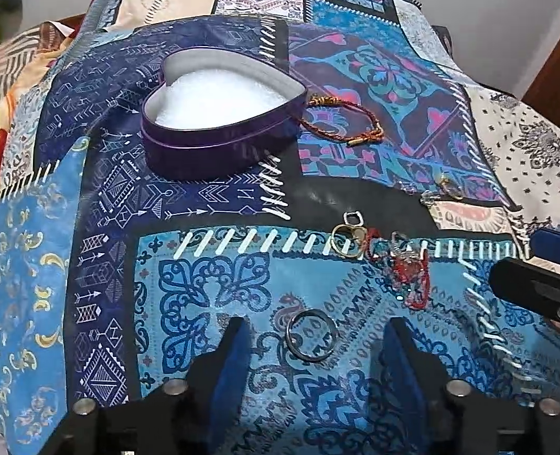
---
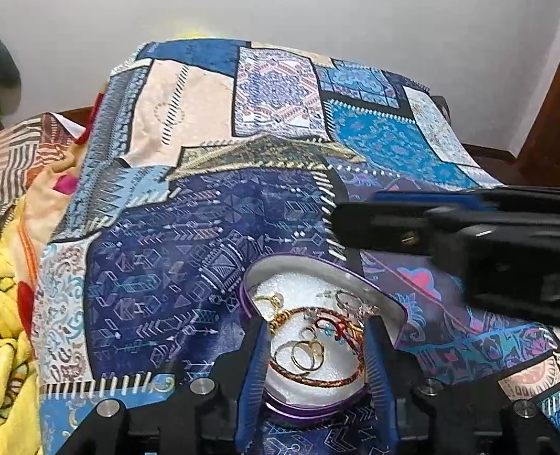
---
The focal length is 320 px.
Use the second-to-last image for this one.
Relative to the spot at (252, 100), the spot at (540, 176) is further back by 5.4 centimeters.
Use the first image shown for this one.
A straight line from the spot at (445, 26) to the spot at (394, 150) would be 169.7 centimeters long.
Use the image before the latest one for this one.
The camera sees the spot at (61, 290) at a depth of 14.5 centimeters.
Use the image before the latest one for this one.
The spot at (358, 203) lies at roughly 18.1 centimeters from the camera.
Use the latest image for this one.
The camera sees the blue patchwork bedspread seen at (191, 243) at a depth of 22.4 centimeters.
